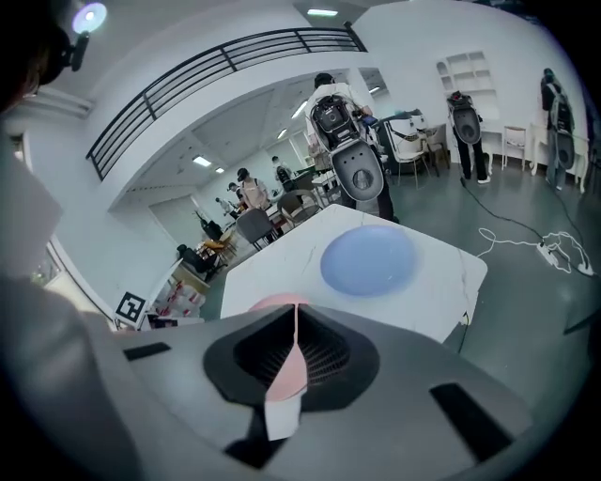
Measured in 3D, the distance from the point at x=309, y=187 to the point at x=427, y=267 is 4.8 meters.
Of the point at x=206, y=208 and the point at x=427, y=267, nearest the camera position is the point at x=427, y=267.
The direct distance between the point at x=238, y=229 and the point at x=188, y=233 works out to 3.6 meters.
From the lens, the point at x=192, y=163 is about 3.3 meters away.
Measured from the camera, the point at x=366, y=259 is 0.4 meters away.
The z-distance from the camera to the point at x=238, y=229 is 1.7 meters.
